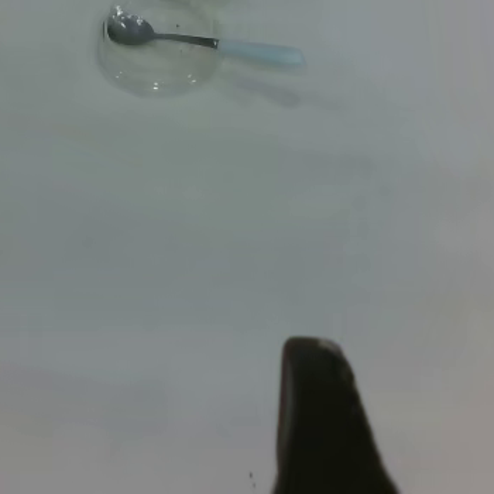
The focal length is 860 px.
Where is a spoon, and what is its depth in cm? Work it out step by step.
Location: (129, 28)
Edges: (106, 22), (300, 67)
Span in the image = sqrt((300 - 106)^2 + (67 - 22)^2) = 199 px
Physical span: about 13.6 cm
Distance from the camera = focal length * physical span / span in the image = 860 * 13.6 / 199 = 58.8 cm
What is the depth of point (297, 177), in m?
0.53
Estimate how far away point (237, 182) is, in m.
0.53
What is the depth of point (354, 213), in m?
0.52
